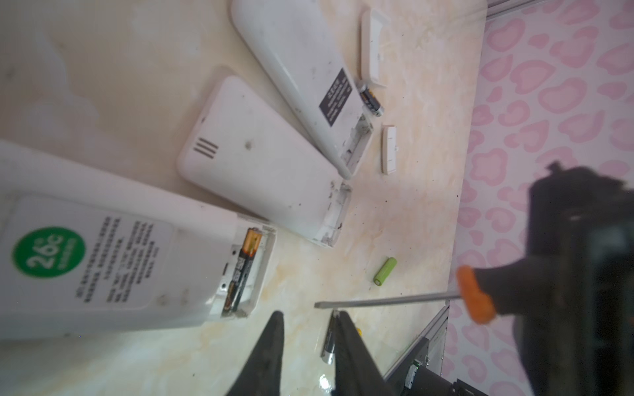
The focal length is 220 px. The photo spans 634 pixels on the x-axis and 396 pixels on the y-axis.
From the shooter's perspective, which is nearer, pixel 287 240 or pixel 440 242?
pixel 287 240

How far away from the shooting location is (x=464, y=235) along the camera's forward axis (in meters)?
0.606

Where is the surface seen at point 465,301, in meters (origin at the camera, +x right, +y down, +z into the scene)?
(0.057, 0.035, 0.080)

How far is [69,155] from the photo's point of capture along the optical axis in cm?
8.0

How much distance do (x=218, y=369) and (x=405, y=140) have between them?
287 millimetres

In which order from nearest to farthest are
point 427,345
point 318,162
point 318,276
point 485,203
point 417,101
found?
point 318,162 → point 318,276 → point 417,101 → point 427,345 → point 485,203

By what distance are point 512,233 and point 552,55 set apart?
391mm

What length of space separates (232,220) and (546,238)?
12.7 centimetres

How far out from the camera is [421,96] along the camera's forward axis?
1.008 ft

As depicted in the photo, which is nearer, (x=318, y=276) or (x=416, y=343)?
(x=318, y=276)

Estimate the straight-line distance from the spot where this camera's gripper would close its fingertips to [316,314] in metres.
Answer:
0.109

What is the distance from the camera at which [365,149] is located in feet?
0.633

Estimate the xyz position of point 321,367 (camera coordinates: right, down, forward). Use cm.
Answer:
(1.3, 14.9, 20.8)

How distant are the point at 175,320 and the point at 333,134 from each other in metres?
0.132

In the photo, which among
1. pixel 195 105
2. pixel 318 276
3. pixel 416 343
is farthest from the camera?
pixel 416 343

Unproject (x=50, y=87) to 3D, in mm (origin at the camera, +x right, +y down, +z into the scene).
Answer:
(-88, -35, 75)

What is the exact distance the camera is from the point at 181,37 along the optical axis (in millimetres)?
101

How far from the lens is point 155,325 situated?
0.090 metres

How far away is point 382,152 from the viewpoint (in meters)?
0.245

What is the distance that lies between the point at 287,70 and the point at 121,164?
90 mm

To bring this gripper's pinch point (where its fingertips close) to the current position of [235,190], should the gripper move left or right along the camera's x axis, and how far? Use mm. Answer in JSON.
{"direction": "left", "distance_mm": 35}

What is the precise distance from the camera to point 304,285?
0.582 feet

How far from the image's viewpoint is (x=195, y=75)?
106 millimetres

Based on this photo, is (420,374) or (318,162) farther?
(420,374)

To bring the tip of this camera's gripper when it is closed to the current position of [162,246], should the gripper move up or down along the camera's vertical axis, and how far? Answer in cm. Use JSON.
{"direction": "up", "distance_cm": 3.3}

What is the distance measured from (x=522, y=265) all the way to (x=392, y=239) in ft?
0.729

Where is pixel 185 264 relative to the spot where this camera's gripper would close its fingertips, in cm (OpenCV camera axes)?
(-5.2, -2.4, 0.2)
